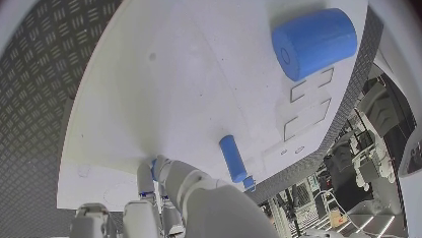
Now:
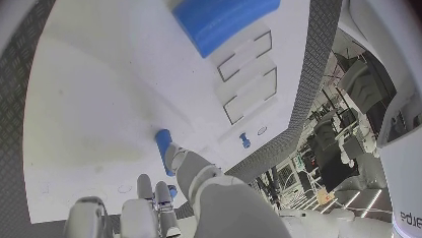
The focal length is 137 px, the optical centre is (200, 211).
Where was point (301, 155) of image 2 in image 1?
[317, 174]
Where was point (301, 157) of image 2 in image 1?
[316, 176]
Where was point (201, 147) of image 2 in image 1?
[246, 158]
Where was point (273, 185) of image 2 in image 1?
[292, 203]
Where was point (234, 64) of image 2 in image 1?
[302, 89]
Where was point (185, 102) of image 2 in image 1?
[252, 112]
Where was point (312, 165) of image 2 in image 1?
[327, 185]
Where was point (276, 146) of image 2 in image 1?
[303, 165]
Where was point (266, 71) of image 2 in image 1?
[323, 100]
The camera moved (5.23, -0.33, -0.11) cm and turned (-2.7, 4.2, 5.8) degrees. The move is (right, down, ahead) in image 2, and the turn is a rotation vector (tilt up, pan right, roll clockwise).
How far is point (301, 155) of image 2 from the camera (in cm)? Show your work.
Same point in image 1: (317, 174)
Lens distortion: too large to triangulate
Estimated depth ≈ 217.7 cm
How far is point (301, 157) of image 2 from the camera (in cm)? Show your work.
Same point in image 1: (316, 176)
Lens distortion: too large to triangulate
Estimated depth ≈ 219.0 cm
